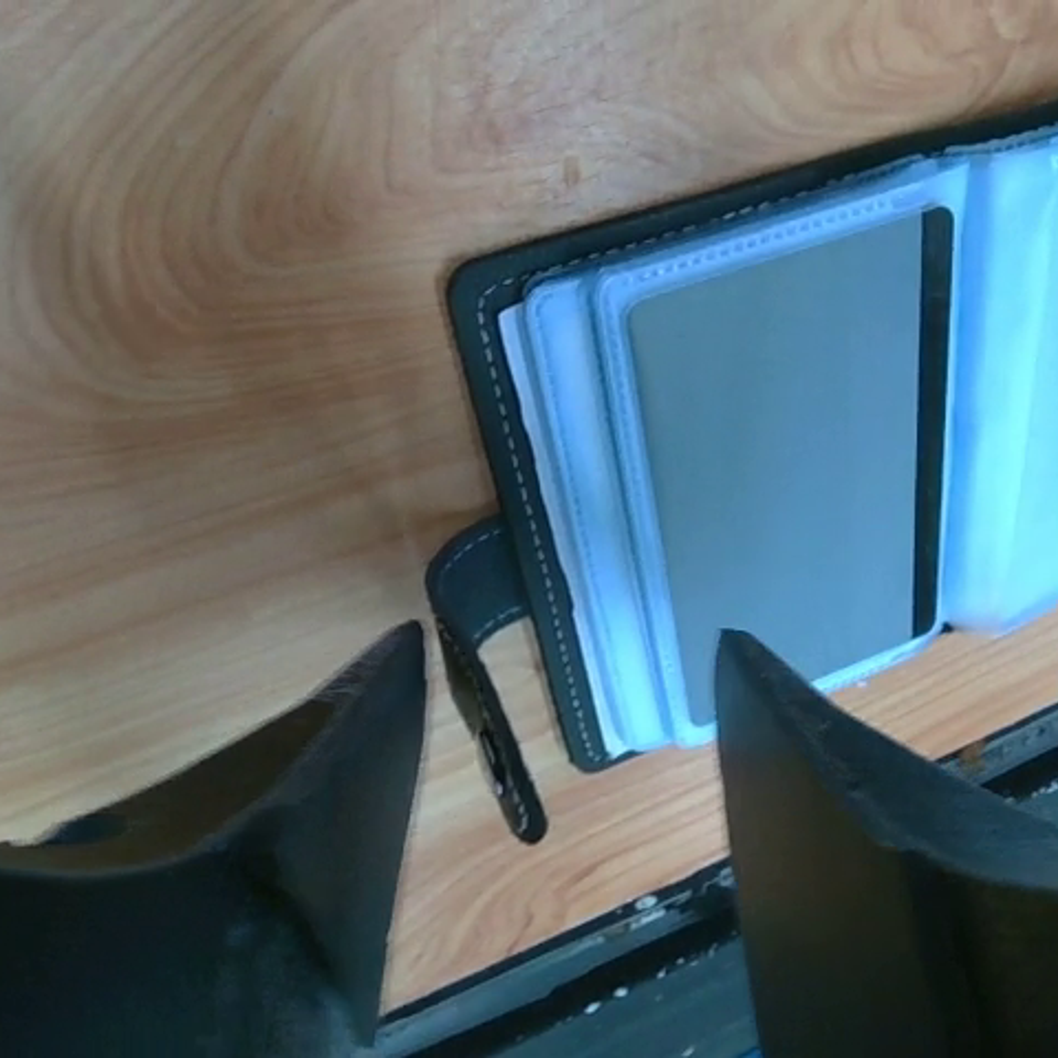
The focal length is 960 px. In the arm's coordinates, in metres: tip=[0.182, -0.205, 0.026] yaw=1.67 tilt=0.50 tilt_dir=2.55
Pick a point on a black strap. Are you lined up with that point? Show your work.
Black strap: at (474, 585)
Where the gripper would land: (544, 604)
Gap right in the image ≈ -0.011 m
Gap up in the image ≈ 0.003 m
Image right, in the arm's axes = (cos(yaw), sin(yaw)) = (cos(1.67), sin(1.67)) = (-0.099, 0.995)
Image up, in the arm's axes = (-sin(yaw), cos(yaw)) = (-0.995, -0.099)
Move = gap right * image right + gap up * image up = -0.011 * (-0.099, 0.995) + 0.003 * (-0.995, -0.099) = (-0.002, -0.011) m
Goal = tip + move = (0.182, -0.205) + (-0.002, -0.011) = (0.180, -0.216) m
Distance to move = sqrt((-0.002)^2 + (-0.011)^2) = 0.011 m
Lined up (within 0.02 m)? 0.011 < 0.02, so yes
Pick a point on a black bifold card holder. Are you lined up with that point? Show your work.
Black bifold card holder: at (862, 384)
Where the gripper would land: (544, 604)
Gap right in the image ≈ 0.052 m
Gap up in the image ≈ 0.036 m
Image right, in the arm's axes = (cos(yaw), sin(yaw)) = (cos(1.67), sin(1.67)) = (-0.099, 0.995)
Image up, in the arm's axes = (-sin(yaw), cos(yaw)) = (-0.995, -0.099)
Move = gap right * image right + gap up * image up = 0.052 * (-0.099, 0.995) + 0.036 * (-0.995, -0.099) = (-0.041, 0.048) m
Goal = tip + move = (0.182, -0.205) + (-0.041, 0.048) = (0.141, -0.157) m
Distance to move = sqrt((-0.041)^2 + 0.048^2) = 0.063 m
Lined up (within 0.02 m)? 0.063 >= 0.02, so no
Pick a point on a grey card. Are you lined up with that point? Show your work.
Grey card: at (779, 342)
Where the gripper would land: (544, 604)
Gap right in the image ≈ 0.035 m
Gap up in the image ≈ 0.044 m
Image right, in the arm's axes = (cos(yaw), sin(yaw)) = (cos(1.67), sin(1.67)) = (-0.099, 0.995)
Image up, in the arm's axes = (-sin(yaw), cos(yaw)) = (-0.995, -0.099)
Move = gap right * image right + gap up * image up = 0.035 * (-0.099, 0.995) + 0.044 * (-0.995, -0.099) = (-0.047, 0.030) m
Goal = tip + move = (0.182, -0.205) + (-0.047, 0.030) = (0.135, -0.175) m
Distance to move = sqrt((-0.047)^2 + 0.030^2) = 0.056 m
Lined up (within 0.02 m)? 0.056 >= 0.02, so no
